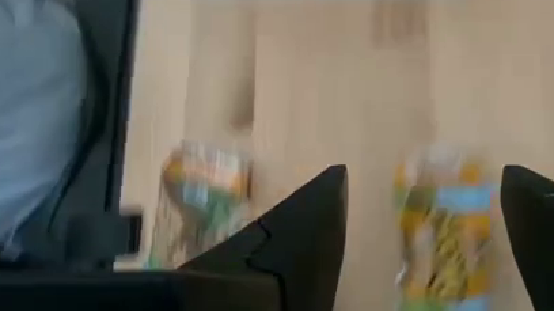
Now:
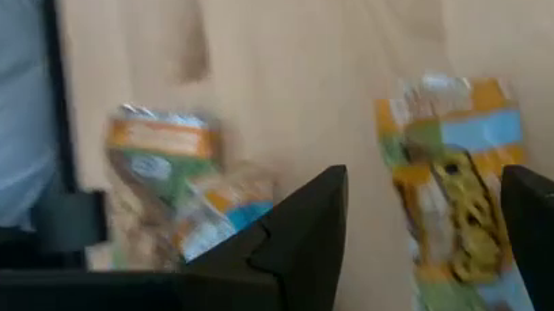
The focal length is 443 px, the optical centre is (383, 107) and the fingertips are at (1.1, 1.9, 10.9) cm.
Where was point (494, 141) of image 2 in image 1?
[472, 205]
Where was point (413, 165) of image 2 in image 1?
[415, 211]
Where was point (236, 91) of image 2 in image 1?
[275, 145]
